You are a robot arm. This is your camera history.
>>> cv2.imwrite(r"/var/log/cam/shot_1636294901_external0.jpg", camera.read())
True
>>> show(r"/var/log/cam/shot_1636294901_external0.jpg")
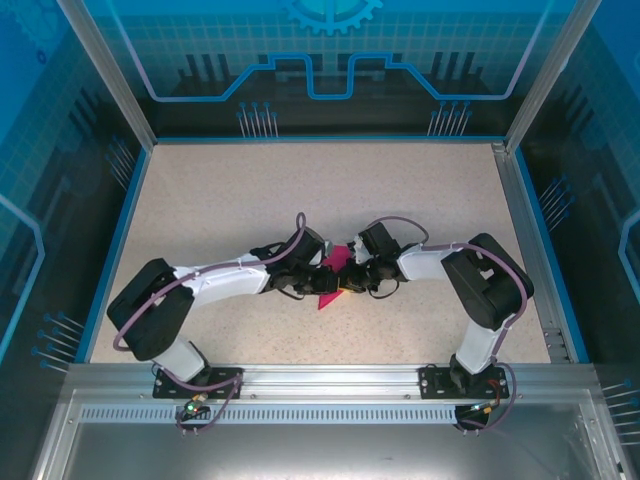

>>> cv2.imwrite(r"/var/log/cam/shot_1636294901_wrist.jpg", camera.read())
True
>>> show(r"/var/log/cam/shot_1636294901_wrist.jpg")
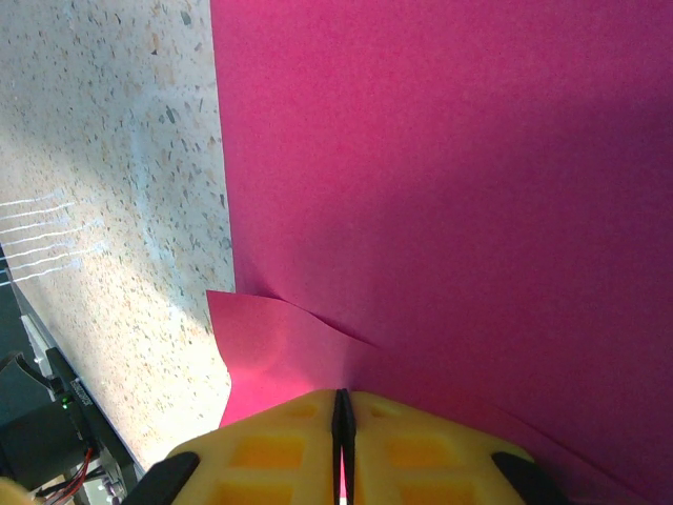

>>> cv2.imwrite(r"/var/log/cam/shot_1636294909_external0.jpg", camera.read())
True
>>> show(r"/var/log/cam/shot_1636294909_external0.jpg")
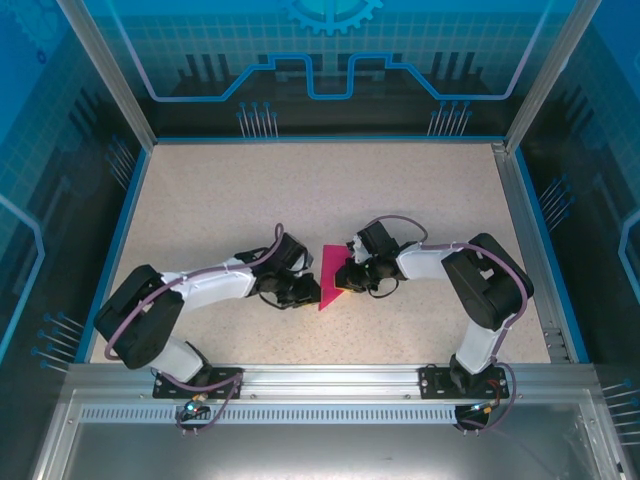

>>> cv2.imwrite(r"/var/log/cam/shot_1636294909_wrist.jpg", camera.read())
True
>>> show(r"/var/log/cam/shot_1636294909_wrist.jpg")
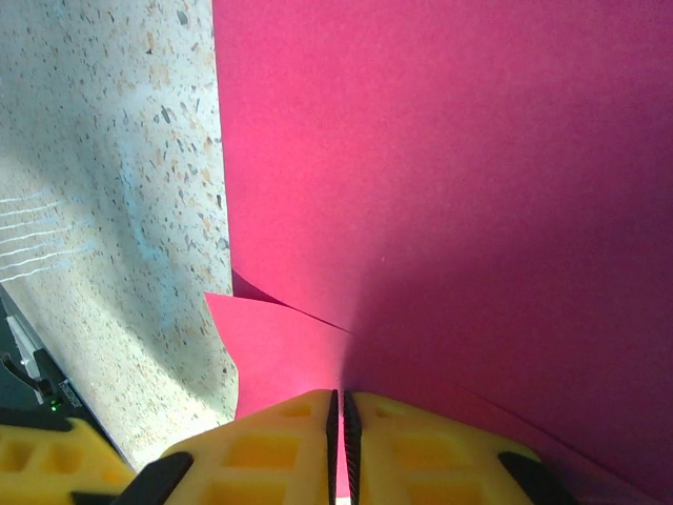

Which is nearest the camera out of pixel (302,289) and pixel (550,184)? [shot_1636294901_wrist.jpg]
pixel (550,184)

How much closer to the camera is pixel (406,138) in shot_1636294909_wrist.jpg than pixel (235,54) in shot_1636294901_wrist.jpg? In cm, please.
2.2

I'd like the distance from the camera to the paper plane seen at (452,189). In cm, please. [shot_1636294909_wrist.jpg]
6.0

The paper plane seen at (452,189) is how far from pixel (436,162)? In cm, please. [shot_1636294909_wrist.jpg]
0.5

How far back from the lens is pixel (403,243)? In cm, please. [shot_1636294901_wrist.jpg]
6.9

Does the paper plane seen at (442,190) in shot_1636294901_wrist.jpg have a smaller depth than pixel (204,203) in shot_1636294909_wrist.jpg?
yep

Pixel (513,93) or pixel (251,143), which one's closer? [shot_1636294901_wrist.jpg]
pixel (513,93)

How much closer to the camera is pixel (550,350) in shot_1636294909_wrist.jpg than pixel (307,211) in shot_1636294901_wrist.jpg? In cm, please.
2.6

